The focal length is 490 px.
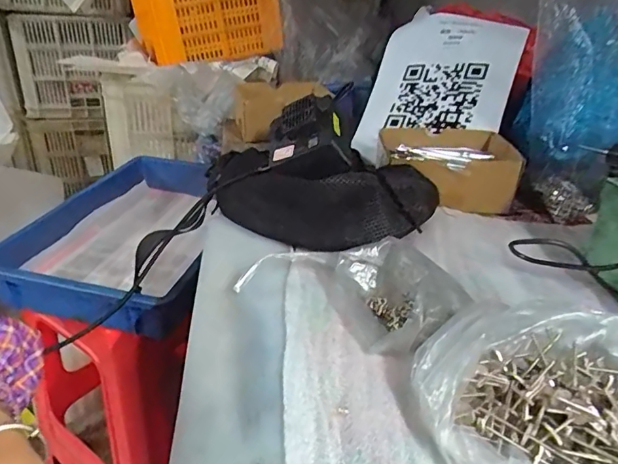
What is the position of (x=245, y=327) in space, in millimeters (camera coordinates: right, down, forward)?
(-53, 79, 400)

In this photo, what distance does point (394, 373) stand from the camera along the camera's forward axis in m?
0.366

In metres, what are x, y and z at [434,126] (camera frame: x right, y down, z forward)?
(0.183, -0.154, 0.719)

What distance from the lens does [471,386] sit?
0.340m

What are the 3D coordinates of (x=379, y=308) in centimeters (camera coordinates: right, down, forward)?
(6.1, 6.7, 42.9)

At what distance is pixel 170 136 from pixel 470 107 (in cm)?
81.3

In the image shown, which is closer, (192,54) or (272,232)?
(272,232)

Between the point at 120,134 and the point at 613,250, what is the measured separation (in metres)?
1.128

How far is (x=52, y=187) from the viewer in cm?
174.2

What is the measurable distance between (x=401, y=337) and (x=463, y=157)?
0.333 m

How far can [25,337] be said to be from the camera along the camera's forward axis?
1.059 feet

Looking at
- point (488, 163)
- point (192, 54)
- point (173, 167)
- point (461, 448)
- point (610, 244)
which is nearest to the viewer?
point (461, 448)

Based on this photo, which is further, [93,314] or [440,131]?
[440,131]

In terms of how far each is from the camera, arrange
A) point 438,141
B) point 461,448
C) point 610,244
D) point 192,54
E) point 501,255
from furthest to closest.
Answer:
point 192,54 > point 438,141 > point 501,255 > point 610,244 > point 461,448

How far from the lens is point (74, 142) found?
1.757 meters

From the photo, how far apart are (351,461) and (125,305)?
0.379 metres

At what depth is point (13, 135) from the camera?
156.9 cm

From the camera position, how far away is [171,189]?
0.960m

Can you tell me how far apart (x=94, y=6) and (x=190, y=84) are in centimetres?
75.4

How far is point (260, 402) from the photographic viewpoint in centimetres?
33.3

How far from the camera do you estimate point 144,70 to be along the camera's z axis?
1.241 m

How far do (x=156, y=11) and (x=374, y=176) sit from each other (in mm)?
911

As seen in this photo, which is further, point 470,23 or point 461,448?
point 470,23
